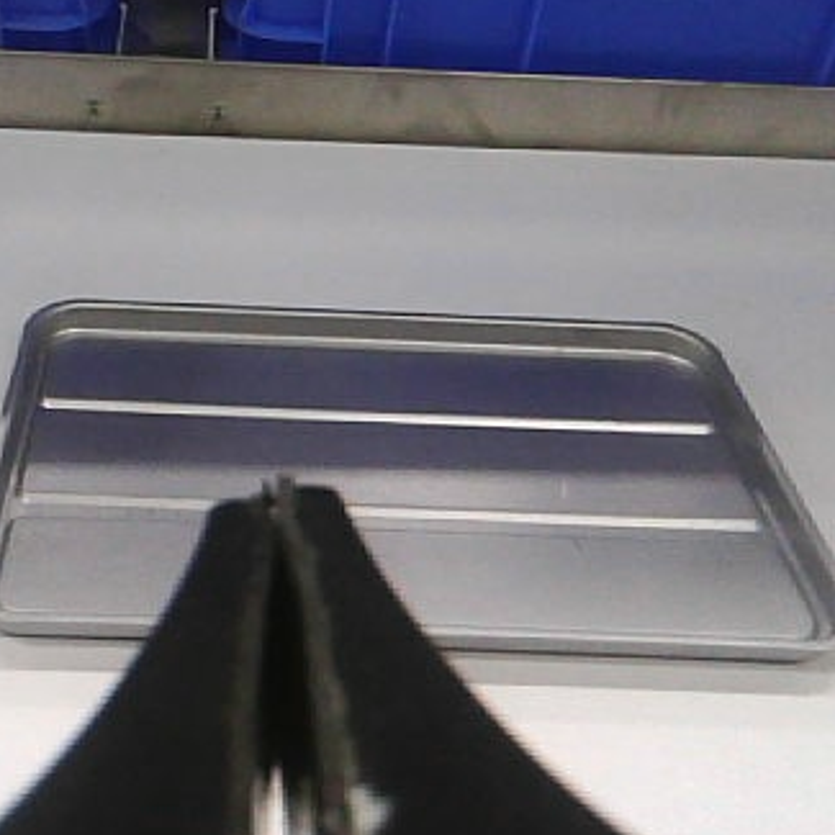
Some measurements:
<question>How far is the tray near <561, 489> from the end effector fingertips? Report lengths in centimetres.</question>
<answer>approx. 28.0 cm</answer>
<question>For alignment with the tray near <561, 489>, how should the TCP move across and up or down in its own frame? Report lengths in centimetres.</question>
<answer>right by 8.7 cm, then down by 13.1 cm</answer>
